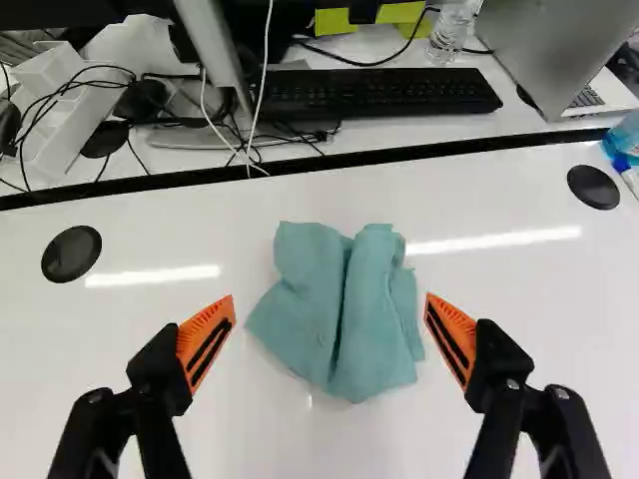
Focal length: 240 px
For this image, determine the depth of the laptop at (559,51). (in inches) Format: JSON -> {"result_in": 14.7}
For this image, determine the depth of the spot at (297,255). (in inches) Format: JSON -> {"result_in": 11.8}
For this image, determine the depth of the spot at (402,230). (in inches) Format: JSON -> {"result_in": 14.0}
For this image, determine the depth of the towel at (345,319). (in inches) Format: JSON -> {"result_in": 11.0}
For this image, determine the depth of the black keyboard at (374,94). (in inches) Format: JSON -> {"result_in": 16.7}
